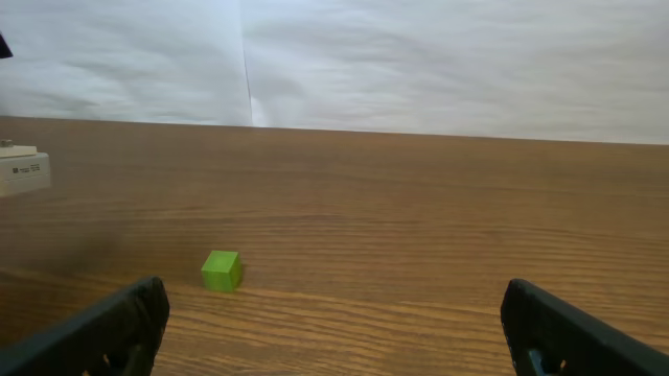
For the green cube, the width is 1.4 inches.
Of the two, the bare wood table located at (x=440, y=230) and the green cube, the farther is the bare wood table.
